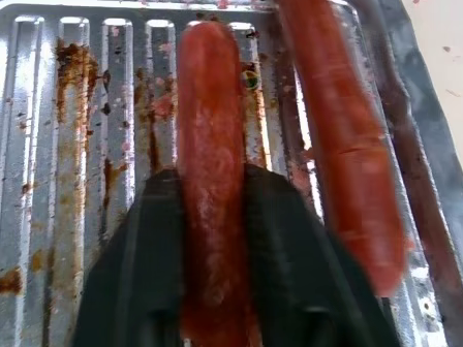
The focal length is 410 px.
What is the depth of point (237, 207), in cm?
8.3
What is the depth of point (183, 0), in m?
0.12
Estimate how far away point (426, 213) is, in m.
0.11
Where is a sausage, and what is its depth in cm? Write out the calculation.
Pixel: (351, 152)
Edges: (315, 138), (379, 122)
Span in pixels = √((379 - 315)² + (138 - 122)²) = 66 px
Real span ≈ 1.7 cm
Distance from the camera = focal length · real span / span in pixels = 410 · 1.7 / 66 = 10.6 cm
